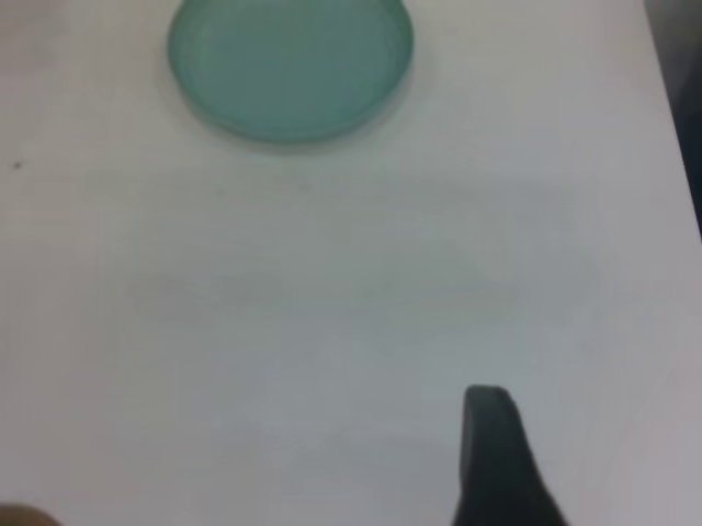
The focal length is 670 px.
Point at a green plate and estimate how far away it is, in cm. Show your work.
Pixel: (276, 70)
Edge pixels: (172, 71), (406, 71)
Span in pixels = 406 − 172 = 234 px
True span ≈ 19.3 cm
Depth = focal length × true span ÷ span in pixels = 670 × 19.3 ÷ 234 = 55.3 cm
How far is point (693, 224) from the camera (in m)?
0.503
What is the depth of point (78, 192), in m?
0.512
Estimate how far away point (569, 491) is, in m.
0.415
